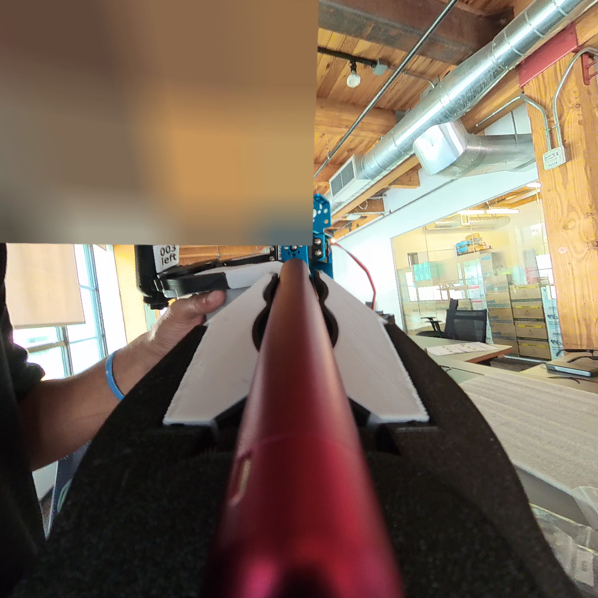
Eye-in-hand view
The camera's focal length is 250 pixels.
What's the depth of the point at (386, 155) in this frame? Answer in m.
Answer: About 2.885 m from the camera.
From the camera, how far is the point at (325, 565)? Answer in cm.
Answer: Maybe 3.9 cm.
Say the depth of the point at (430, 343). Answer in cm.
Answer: I'd say 226.2 cm.
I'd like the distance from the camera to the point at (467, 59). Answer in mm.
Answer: The camera is 1990 mm from the point at (467, 59).
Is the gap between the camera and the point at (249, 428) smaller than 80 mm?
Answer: Yes
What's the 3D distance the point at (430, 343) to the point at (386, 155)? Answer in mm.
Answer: ~2151 mm
